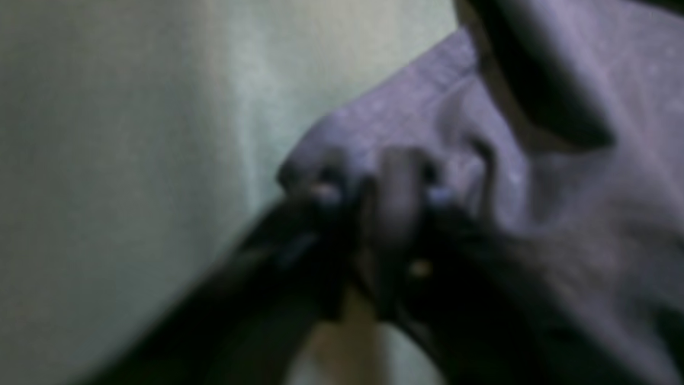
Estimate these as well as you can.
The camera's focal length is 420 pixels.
**From where this photo was taken, how far away is the table cloth seen at column 62, row 149?**
roughly 5.4 inches

**Estimate, in the real 3D scene, the distance from the surface at column 373, row 109 to the table cloth seen at column 62, row 149.**
roughly 3.9 inches

**What's the spatial distance between the surface at column 443, row 144 and the surface at column 400, row 341?**
roughly 2.4 inches

